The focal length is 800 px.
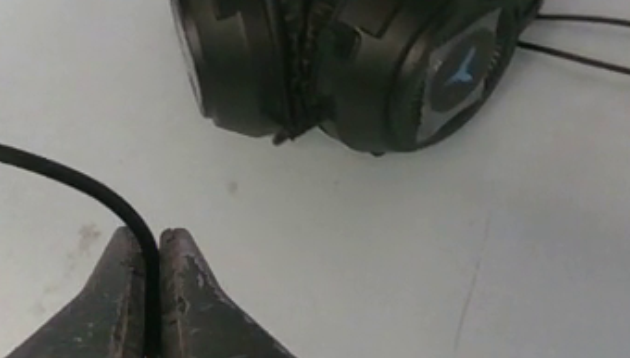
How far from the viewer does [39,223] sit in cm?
36.7

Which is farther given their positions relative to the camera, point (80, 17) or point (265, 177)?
point (80, 17)

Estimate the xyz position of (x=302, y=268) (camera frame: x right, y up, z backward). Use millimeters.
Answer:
(-7, -38, -347)

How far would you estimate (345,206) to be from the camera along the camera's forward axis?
1.184ft

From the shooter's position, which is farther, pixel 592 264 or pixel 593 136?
pixel 593 136

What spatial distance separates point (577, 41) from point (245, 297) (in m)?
0.195

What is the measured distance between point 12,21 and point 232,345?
15.77 inches

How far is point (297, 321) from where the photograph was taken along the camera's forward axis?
335 mm

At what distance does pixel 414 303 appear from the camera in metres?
0.336

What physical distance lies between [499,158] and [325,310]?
10.2 cm

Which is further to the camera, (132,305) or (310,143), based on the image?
(310,143)

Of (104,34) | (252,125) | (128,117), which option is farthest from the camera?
(104,34)

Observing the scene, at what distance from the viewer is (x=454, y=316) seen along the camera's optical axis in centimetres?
33.3

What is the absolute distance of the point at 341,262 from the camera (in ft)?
1.141

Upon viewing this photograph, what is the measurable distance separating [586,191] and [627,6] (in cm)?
10.5

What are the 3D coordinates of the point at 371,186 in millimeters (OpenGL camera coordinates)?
(23, -3, -365)

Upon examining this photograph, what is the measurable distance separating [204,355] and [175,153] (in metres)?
0.302

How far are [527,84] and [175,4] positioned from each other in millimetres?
165

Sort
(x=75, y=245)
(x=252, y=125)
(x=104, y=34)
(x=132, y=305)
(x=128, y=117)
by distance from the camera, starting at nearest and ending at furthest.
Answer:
(x=132, y=305), (x=252, y=125), (x=75, y=245), (x=128, y=117), (x=104, y=34)

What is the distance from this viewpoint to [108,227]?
0.364m

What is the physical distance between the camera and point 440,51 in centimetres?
30.8

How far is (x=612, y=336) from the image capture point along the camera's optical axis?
32.5 centimetres

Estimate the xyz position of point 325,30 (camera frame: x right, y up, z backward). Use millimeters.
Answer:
(3, 55, -298)
